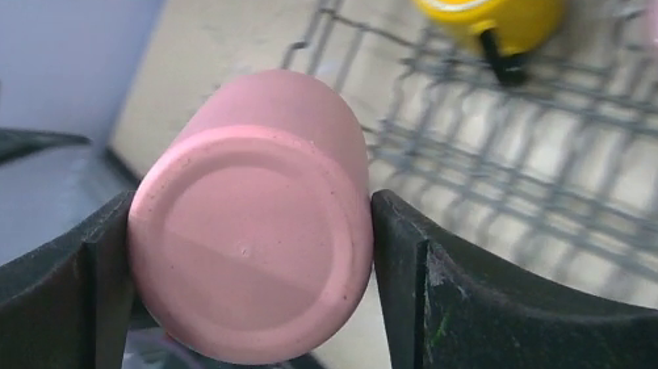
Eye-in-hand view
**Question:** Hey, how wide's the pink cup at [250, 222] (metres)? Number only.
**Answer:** 0.058

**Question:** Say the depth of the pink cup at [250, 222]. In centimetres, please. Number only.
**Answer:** 12.2

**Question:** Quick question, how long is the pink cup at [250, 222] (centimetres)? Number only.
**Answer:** 8.3

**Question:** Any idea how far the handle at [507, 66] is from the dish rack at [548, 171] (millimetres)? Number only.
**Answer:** 86

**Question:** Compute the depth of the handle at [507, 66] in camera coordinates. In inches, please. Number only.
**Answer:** 14.0

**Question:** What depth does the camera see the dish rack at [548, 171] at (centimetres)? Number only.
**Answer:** 37.6

